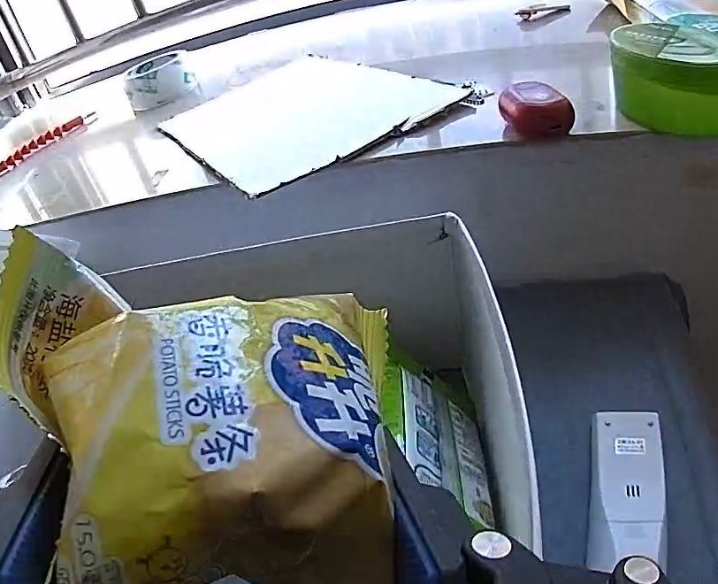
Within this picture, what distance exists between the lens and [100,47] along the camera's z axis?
729 millimetres

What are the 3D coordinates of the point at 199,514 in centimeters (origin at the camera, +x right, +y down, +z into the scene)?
(-2.3, 3.5, 7.7)

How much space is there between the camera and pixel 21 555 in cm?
6.4

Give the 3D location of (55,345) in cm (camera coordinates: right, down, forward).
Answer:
(-5.8, 1.1, 9.3)

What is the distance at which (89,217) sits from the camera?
0.412 m

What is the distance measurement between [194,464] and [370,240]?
0.230 metres

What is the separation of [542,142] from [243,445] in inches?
12.64

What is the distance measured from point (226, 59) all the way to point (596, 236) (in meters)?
0.566

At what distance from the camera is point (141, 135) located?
53.9 centimetres

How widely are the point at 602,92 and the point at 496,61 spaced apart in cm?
12.9

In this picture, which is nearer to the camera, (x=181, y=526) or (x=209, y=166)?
(x=181, y=526)

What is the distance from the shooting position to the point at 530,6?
589 millimetres

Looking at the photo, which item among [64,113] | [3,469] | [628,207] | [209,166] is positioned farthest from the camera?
[64,113]

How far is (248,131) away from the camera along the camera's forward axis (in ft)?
1.459

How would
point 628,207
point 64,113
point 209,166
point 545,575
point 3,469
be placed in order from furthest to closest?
point 64,113, point 209,166, point 628,207, point 3,469, point 545,575

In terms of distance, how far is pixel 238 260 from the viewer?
310 mm

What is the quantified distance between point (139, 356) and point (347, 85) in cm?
44.2

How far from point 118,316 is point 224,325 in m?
0.021

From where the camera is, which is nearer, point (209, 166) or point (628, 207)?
point (628, 207)

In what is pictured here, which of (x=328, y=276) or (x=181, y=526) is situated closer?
(x=181, y=526)

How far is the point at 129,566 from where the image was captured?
0.074 m

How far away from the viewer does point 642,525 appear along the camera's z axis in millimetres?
231

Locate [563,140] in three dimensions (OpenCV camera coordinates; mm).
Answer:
(142, -99, 340)
